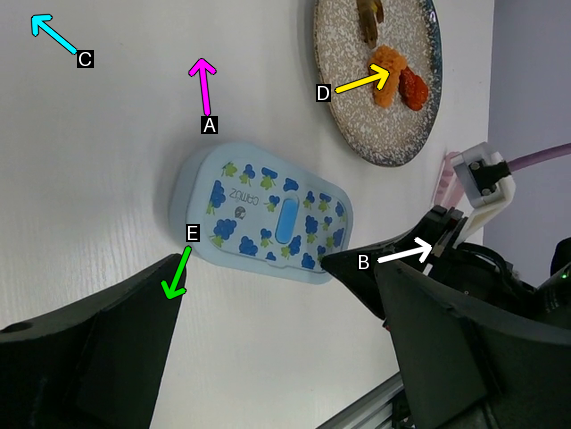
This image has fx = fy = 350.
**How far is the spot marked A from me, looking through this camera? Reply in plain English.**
Along the camera's viewing axis, the spot marked A is 30 centimeters out.

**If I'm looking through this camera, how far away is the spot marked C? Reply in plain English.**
Seen from the camera, the spot marked C lies at a depth of 22 centimeters.

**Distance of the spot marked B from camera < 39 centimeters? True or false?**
true

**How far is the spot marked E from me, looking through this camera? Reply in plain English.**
Seen from the camera, the spot marked E lies at a depth of 13 centimeters.

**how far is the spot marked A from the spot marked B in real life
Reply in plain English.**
The spot marked A lies at a distance from the spot marked B of about 24 centimeters.

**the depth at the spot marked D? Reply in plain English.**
Looking through the camera, the spot marked D is about 41 centimeters away.

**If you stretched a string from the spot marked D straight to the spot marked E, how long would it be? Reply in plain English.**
In the real scene, the spot marked D and the spot marked E are separated by 38 centimeters, point to point.

